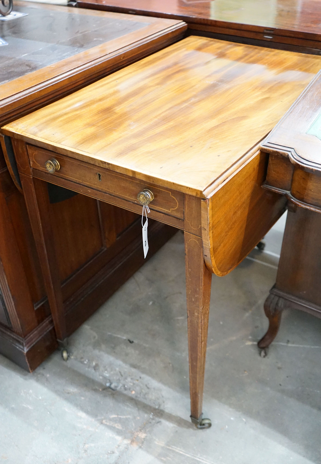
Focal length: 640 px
need width of the tapered square leg @ (196, 322) Answer: 0.05 meters.
How far from the white paper price tag @ (145, 230) is the tapered square leg @ (196, 322)? Answer: 0.30 meters.
wondering how long the tapered square leg @ (196, 322) is Answer: 0.53 meters.
I need to know which is larger in reality, the white paper price tag @ (145, 230) or the single drawer @ (107, 181). Answer: The single drawer.
Of the single drawer @ (107, 181) and the cabriole leg @ (273, 318), which is a longer way from the camera? Answer: The cabriole leg.
